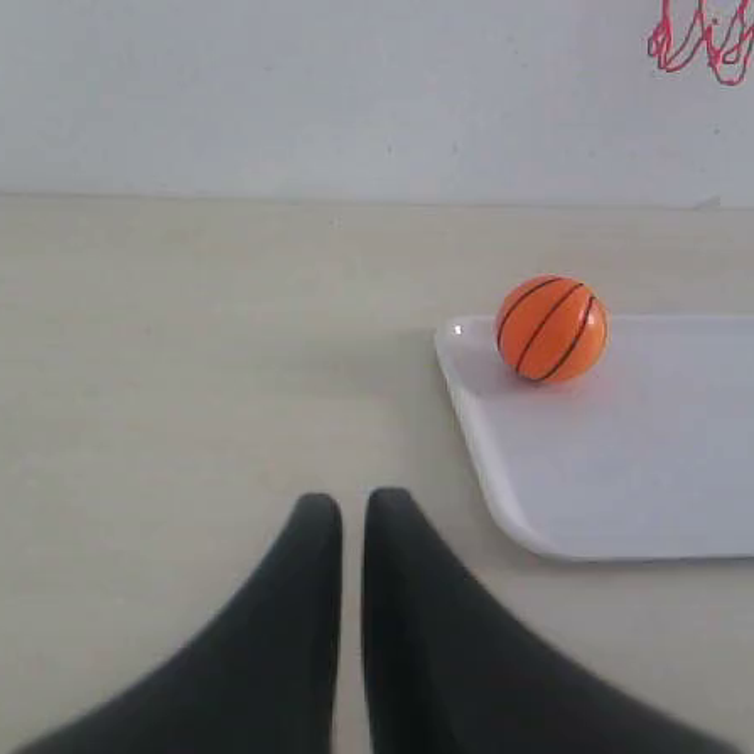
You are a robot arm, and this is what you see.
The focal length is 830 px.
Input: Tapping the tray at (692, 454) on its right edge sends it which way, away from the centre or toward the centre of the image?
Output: toward the centre
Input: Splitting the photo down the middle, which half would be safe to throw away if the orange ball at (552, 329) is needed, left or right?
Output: left
